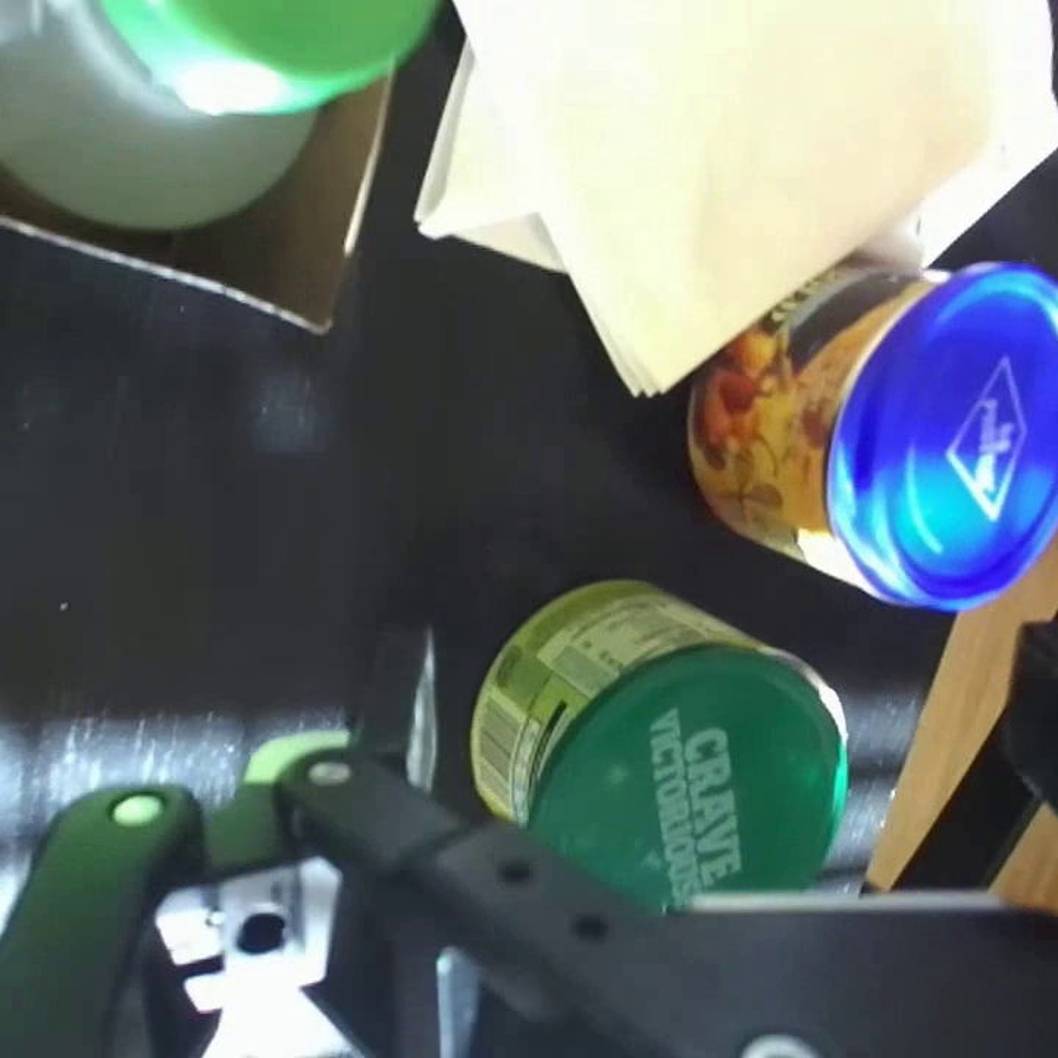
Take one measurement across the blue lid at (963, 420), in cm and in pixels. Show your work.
Physical size ≈ 8.5 cm
Endpoints: (918, 604), (1003, 265)
Size in pixels = sqrt((1003 - 918)^2 + (604 - 265)^2) = 349 px
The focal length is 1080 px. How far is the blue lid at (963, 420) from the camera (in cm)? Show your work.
Depth = focal length * physical size / size in pixels = 1080 * 8.5 / 349 = 26.3 cm
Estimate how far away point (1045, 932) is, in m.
0.093
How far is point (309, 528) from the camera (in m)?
0.266
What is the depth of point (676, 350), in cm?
28.2
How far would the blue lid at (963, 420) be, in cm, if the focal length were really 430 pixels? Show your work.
Depth = focal length * physical size / size in pixels = 430 * 8.5 / 349 = 10.5 cm
